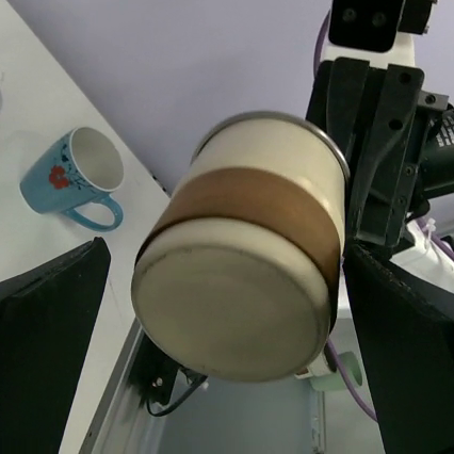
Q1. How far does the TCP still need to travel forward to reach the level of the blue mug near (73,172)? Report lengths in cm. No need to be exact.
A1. 22

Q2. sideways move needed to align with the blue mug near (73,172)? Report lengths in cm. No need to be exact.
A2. 17 left

